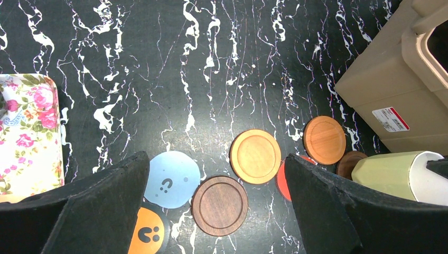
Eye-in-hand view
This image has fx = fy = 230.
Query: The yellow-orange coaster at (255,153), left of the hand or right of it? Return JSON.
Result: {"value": "right"}
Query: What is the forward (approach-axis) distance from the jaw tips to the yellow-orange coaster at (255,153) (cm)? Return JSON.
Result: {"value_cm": 12.9}
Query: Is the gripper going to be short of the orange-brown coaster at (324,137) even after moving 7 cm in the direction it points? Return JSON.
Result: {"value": true}
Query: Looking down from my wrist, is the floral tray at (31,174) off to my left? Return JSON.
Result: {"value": true}
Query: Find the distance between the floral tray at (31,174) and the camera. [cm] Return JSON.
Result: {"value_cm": 29.2}
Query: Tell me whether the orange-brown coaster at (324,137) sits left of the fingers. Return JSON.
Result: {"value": false}
